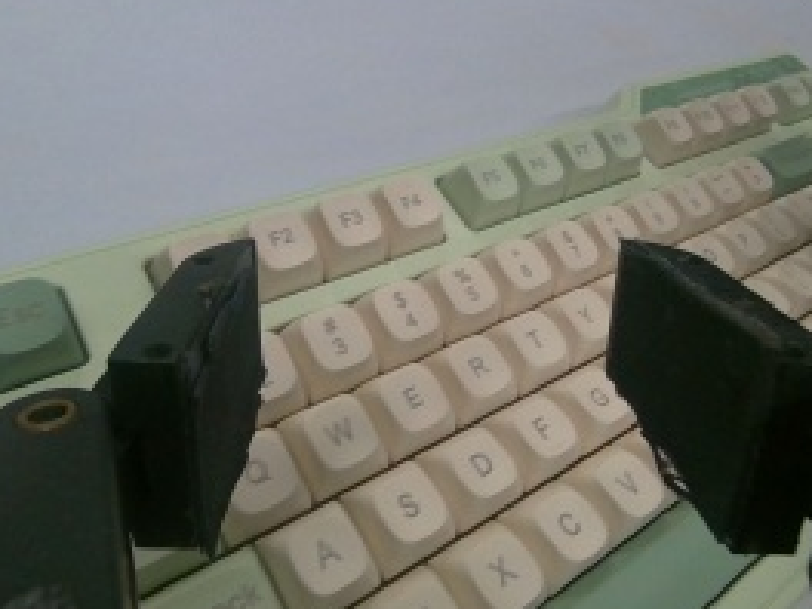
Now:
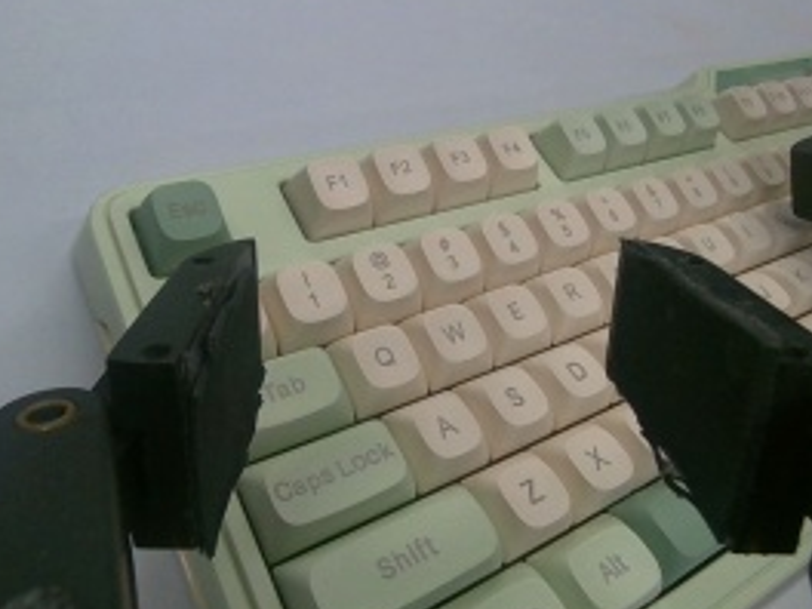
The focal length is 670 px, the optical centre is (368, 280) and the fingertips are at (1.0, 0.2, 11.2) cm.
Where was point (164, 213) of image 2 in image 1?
out of view
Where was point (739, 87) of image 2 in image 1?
[663, 109]
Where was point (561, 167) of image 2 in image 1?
[470, 215]
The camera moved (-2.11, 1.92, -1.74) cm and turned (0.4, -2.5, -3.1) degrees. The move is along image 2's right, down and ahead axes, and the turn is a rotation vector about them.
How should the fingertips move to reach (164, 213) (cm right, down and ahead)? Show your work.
Same point in image 1: out of view, so can't triangulate
Estimated depth ≈ 14.3 cm
Right of the camera = (x − centre x) × depth / focal length = (164 − 368) × 14.3 / 670 = -4.4 cm
Down from the camera = (y − centre y) × depth / focal length = (213 − 280) × 14.3 / 670 = -1.4 cm
Offset = (right, down, depth) − fingertips = (-4.4, -1.4, 14.3) − (1.0, 0.2, 11.2) = (-5.4, -1.6, 3.1) cm
Between the fingers? no
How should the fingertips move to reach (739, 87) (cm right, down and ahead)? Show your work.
Same point in image 1: (663, 109)
Lens distortion: small
With the camera's turn undone = (663, 109) rotated by (-0.4, 2.5, 3.1) degrees = (707, 128)
Parallax in y = 128 − 87 = 41 px
Pixels from centre = 128 − 280 = -152 px
Depth = (focal length × move down − pixels from centre × move ahead) / parallax = (670 × 1.92 − (-152) × (-1.74)) / 41 = (1286.4 − 264.48) / 41 = 1021.92 / 41 = 24.9 cm
Right of the camera = (x − centre x) × depth / focal length = (739 − 368) × 24.9 / 670 = 13.8 cm
Down from the camera = (y − centre y) × depth / focal length = (87 − 280) × 24.9 / 670 = -7.2 cm
Offset = (right, down, depth) − fingertips = (13.8, -7.2, 24.9) − (1.0, 0.2, 11.2) = (12.8, -7.4, 13.7) cm
Between the fingers? no
